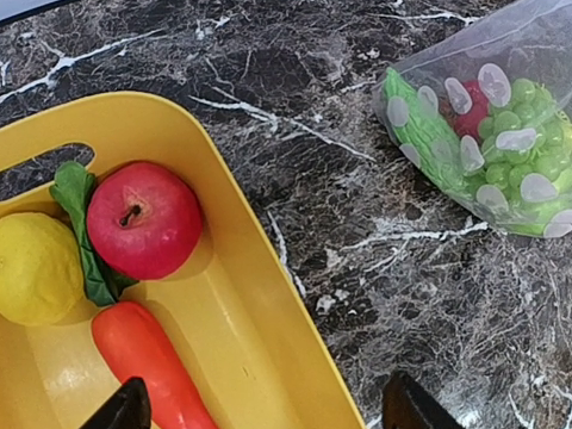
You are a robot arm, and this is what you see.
Q: Does the red apple @ [143, 216] need moving right or left to be centred horizontally in the frame?
A: right
Q: Which way along the left-right axis of the frame is the carrot @ [135, 347] from the hand?
A: left
Q: If the goal is to move the gripper away from the yellow lemon @ [26, 260], is the correct sideways direction left or right?
A: right
Q: which direction should the gripper slide sideways so it gets farther from the green leaf @ [74, 184]?
A: right
